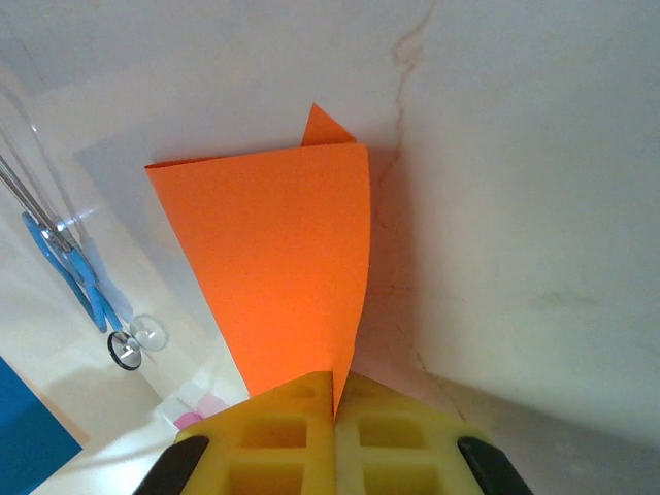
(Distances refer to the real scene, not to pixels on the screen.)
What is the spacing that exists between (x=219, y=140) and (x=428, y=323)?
0.200 ft

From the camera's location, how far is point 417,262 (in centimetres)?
7.1

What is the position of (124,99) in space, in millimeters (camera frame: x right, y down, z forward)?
(-58, -42, 115)

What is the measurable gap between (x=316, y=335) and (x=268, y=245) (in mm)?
25

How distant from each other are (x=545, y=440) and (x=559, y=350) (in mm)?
26

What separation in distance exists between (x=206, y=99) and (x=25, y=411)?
2.354 ft

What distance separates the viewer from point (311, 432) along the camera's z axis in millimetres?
66

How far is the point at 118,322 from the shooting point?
0.419 m

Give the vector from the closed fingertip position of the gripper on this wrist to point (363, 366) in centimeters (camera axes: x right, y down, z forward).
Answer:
(0.8, -0.2, 1.4)

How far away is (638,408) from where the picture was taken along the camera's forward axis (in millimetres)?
58

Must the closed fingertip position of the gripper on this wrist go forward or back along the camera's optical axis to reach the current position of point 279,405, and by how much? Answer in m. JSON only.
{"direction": "back", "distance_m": 0.020}

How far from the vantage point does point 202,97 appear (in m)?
0.087

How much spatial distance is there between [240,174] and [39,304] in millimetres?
699

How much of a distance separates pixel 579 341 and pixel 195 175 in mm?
88

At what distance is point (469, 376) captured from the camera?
0.080 meters

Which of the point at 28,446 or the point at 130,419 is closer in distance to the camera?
the point at 28,446

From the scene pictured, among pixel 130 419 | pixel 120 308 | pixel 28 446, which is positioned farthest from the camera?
pixel 130 419

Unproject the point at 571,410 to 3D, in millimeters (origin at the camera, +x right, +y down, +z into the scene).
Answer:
(40, 27, 67)

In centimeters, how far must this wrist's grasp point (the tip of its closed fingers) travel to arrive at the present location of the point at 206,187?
5.8

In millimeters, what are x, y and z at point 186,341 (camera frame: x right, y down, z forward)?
(-89, 59, 253)

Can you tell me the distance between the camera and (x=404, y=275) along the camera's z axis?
0.076 metres

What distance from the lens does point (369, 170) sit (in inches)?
2.62

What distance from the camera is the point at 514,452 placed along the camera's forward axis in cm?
8.4

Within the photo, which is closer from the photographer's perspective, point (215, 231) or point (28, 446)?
point (215, 231)

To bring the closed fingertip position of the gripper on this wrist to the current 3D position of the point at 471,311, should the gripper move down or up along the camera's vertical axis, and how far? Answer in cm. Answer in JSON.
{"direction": "up", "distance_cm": 2.3}

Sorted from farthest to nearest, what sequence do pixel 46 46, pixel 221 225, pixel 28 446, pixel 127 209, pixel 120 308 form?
pixel 28 446 → pixel 120 308 → pixel 127 209 → pixel 46 46 → pixel 221 225

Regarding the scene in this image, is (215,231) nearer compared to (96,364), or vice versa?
(215,231)
